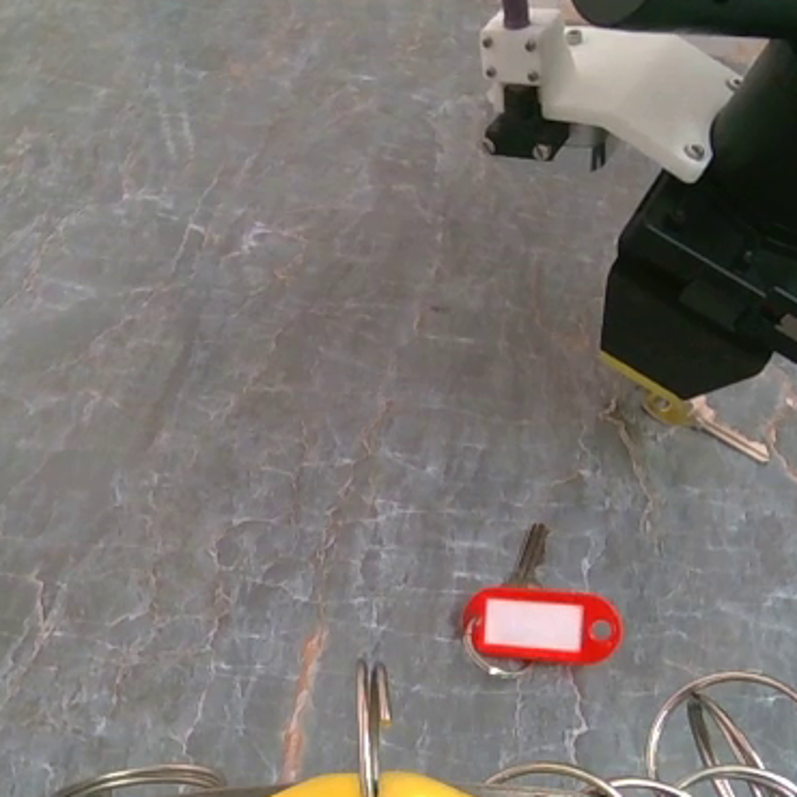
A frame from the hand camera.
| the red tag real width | 2.1 centimetres |
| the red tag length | 4.9 centimetres |
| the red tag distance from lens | 26.6 centimetres |
